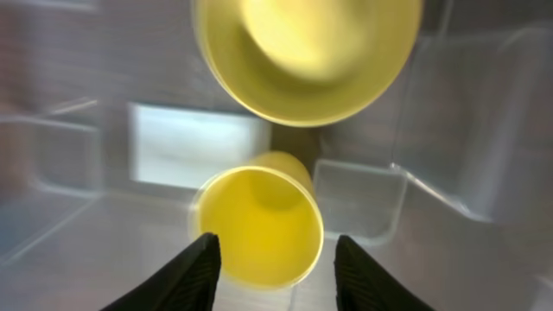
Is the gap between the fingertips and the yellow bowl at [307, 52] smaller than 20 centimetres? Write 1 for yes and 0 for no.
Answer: 1
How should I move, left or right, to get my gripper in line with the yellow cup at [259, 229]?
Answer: left
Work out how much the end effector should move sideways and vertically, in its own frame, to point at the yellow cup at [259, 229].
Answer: 1.2 centimetres left and 7.7 centimetres down
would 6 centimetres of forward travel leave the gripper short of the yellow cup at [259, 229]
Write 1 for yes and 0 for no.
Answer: 1
